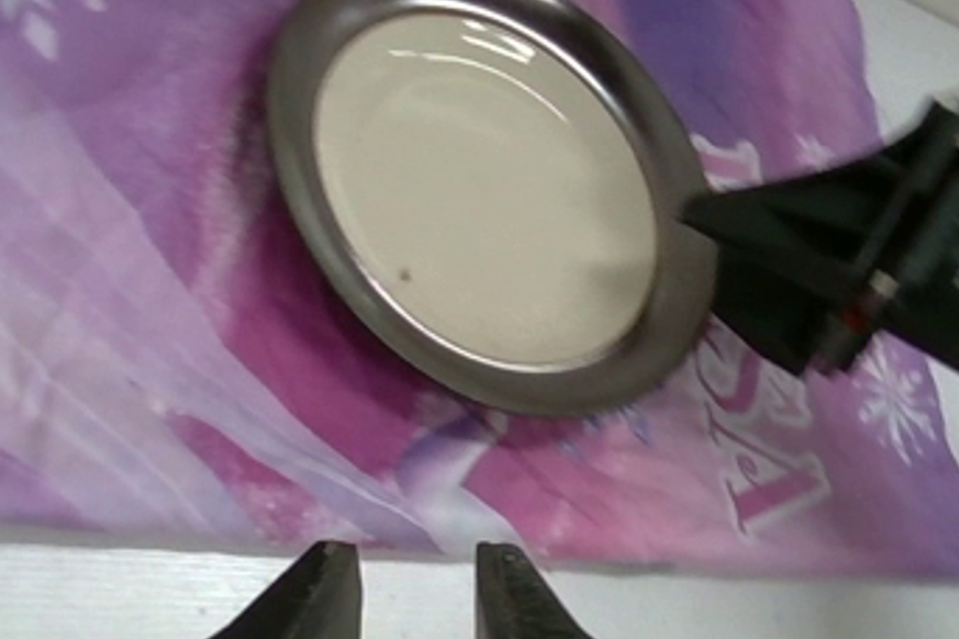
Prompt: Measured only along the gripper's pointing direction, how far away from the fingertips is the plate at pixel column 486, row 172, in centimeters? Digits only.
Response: 32.1

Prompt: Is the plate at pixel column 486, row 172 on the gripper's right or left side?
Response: right

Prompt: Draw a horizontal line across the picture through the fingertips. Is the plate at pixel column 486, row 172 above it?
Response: yes

